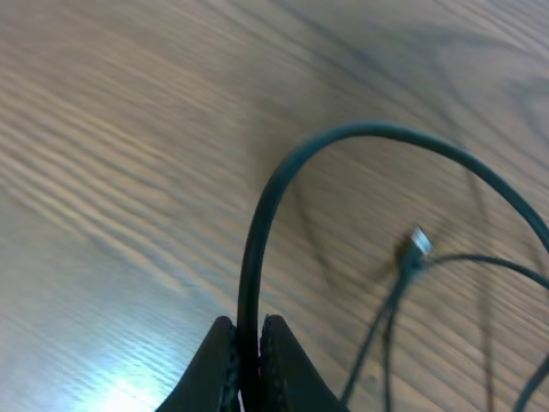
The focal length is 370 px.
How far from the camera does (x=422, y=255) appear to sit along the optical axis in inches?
10.71

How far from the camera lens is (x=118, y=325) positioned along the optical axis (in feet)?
0.78

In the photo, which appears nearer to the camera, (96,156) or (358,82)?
(96,156)

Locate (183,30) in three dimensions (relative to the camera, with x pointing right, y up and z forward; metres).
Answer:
(-0.068, 0.132, 0.273)

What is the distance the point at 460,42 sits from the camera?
0.985 feet

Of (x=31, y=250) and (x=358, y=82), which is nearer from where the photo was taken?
(x=31, y=250)

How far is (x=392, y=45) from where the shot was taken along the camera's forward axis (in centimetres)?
29.3

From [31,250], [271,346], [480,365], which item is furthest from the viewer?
[480,365]

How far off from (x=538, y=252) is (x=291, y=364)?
0.29 m

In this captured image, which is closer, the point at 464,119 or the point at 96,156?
the point at 96,156

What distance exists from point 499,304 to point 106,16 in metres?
0.35

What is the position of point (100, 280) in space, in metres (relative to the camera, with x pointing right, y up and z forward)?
(-0.117, -0.050, 0.241)

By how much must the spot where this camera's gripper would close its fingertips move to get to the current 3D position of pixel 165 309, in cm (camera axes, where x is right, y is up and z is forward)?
(-6.6, -3.5, 14.9)

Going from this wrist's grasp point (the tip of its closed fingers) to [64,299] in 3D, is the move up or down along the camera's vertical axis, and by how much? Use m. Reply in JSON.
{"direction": "down", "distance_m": 0.028}

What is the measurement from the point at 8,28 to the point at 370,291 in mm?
322

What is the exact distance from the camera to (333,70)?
28.4 cm

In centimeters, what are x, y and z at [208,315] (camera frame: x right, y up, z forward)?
(-4.5, -7.3, 24.7)

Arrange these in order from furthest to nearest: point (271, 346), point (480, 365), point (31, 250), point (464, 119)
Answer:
point (464, 119) > point (480, 365) > point (31, 250) > point (271, 346)

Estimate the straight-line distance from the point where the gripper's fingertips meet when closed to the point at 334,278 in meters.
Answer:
0.17

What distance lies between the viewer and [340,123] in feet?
0.91

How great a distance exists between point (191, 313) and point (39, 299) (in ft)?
0.33

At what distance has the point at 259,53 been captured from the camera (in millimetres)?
278

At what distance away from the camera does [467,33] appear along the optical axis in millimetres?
302

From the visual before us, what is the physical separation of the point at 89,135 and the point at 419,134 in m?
0.24

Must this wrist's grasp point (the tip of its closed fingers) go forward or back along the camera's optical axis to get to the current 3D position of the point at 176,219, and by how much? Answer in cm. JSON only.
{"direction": "forward", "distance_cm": 15.8}

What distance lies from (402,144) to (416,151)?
12 millimetres

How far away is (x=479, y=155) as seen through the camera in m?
0.29
